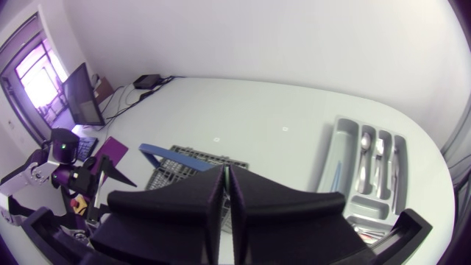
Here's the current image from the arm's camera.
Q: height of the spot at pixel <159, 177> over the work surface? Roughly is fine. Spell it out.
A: five inches
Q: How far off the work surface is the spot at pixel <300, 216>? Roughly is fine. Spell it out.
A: fifteen inches
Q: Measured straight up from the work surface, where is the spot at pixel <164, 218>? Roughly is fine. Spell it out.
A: fifteen inches
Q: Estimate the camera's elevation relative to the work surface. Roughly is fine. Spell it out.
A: seventeen inches
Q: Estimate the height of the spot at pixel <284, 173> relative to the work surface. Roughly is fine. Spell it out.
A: zero inches
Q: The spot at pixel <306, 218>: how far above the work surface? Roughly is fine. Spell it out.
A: fifteen inches
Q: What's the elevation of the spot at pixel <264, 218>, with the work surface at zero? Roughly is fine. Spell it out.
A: fifteen inches
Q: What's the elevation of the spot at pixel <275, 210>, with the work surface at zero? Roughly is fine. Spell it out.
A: fifteen inches
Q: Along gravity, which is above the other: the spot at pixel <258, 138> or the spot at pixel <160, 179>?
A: the spot at pixel <160, 179>
